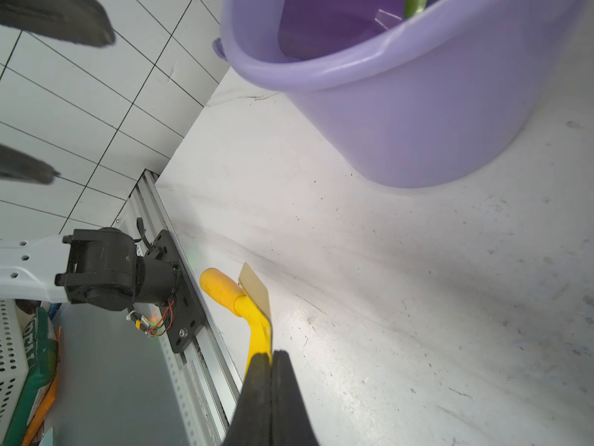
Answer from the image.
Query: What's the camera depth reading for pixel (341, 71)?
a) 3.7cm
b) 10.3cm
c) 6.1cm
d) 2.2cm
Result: b) 10.3cm
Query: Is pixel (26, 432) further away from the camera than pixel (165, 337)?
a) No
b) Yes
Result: b) Yes
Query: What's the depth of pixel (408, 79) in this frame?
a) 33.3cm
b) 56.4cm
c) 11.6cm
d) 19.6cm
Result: c) 11.6cm
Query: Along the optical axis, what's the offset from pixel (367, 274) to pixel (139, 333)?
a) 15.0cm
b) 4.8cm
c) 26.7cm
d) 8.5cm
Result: a) 15.0cm
